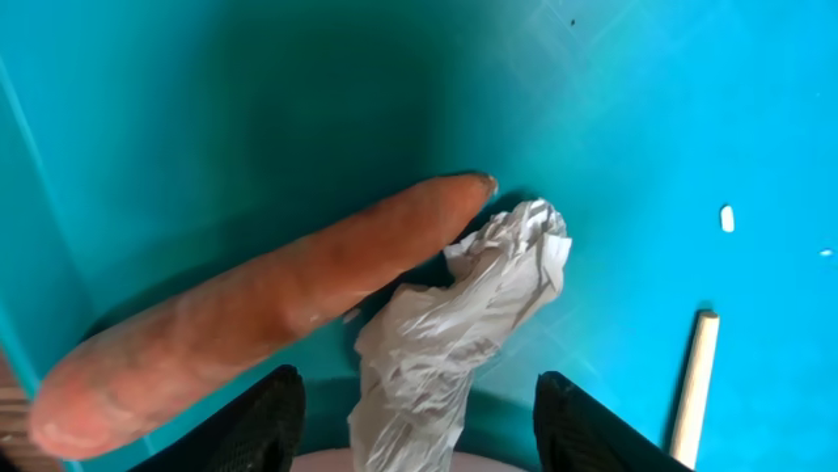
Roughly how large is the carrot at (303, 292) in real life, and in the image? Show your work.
Physical span ≈ 12.2 cm
Endpoints: (29, 430), (484, 202)
Span in pixels = sqrt((484 - 29)^2 + (430 - 202)^2) = 509 px
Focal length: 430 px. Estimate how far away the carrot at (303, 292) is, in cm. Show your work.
Depth = focal length * physical span / span in pixels = 430 * 12.2 / 509 = 10.3 cm
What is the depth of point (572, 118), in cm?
9.2
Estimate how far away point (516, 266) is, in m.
0.094
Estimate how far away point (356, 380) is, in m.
0.127
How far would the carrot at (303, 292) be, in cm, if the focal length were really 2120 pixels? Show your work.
Depth = focal length * physical span / span in pixels = 2120 * 12.2 / 509 = 50.8 cm
